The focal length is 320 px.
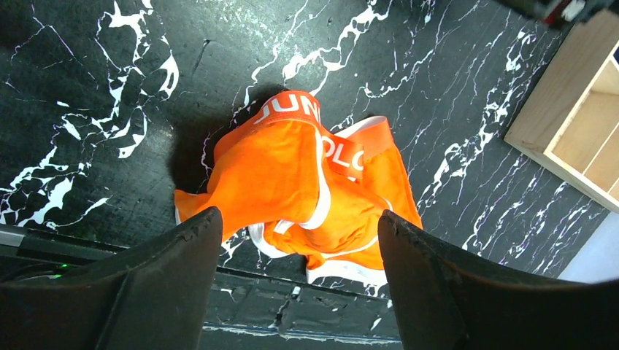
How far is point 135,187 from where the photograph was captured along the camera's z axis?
23.1 cm

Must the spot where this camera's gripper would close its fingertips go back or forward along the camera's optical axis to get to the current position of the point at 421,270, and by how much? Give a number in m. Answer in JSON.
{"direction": "back", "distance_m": 0.053}

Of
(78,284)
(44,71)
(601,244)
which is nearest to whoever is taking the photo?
(78,284)

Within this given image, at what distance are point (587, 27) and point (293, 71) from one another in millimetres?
341

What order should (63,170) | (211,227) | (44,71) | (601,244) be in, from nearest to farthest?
1. (211,227)
2. (44,71)
3. (63,170)
4. (601,244)

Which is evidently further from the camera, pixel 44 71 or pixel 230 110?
pixel 230 110

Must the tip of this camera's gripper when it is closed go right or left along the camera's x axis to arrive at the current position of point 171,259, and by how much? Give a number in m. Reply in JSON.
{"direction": "left", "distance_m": 0.037}

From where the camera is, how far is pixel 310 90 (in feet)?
0.84

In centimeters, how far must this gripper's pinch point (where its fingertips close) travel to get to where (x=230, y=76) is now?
12.8

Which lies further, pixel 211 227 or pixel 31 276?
pixel 31 276

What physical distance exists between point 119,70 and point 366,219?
0.19m

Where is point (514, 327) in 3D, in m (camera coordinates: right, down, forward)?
(0.038, 0.027, 0.056)

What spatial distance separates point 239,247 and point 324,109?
0.481 ft

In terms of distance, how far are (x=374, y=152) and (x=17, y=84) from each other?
25.9 cm

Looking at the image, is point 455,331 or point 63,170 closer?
point 455,331

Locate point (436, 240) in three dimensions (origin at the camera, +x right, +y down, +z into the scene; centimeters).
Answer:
(4.4, 2.1, 10.4)

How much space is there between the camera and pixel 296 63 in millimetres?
241

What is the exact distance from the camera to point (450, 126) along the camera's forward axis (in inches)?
13.35

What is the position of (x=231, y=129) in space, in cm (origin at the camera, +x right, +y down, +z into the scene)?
(-5.6, -3.7, 24.2)

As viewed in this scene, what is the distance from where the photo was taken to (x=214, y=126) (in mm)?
235

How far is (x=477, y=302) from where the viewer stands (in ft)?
0.21

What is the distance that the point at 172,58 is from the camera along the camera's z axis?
0.675 feet

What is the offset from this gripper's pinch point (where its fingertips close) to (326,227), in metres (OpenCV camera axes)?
(0.018, 0.015, 0.063)

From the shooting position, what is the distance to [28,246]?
0.22 metres

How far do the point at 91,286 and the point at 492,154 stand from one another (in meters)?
0.43

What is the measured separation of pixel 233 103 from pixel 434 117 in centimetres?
20.8

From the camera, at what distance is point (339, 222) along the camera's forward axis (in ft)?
0.71
